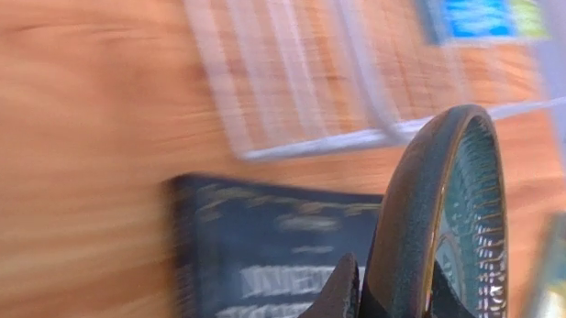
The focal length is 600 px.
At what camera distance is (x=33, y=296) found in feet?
0.79

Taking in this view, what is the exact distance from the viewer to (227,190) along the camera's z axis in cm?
29.5

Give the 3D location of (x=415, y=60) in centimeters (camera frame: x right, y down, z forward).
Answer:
(11.2, -8.3, 49.8)

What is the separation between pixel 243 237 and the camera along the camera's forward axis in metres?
0.29

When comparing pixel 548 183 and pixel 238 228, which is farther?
pixel 548 183

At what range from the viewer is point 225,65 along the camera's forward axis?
0.34 m

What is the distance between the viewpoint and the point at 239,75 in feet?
1.14

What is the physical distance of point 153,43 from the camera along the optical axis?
0.31 metres

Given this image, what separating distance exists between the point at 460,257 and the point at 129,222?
0.15m

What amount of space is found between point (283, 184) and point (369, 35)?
169 mm

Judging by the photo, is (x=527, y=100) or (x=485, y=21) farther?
(x=527, y=100)

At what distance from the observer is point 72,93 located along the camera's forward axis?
275 mm

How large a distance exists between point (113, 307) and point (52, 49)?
0.11 meters

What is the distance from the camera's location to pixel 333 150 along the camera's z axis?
1.275 feet

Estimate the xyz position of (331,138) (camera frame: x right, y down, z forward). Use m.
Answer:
(0.033, -0.013, 0.390)

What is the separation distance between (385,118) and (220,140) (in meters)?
0.16

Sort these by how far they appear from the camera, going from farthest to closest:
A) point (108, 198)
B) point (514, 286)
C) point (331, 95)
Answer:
point (514, 286)
point (331, 95)
point (108, 198)

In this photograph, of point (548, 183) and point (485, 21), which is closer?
point (485, 21)

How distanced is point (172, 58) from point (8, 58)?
78 millimetres

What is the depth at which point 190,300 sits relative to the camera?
0.27 meters

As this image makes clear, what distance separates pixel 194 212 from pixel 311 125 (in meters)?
0.12

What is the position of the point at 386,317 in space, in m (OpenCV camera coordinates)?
(0.018, 0.028, 0.101)

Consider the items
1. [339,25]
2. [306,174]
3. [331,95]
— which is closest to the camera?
[306,174]
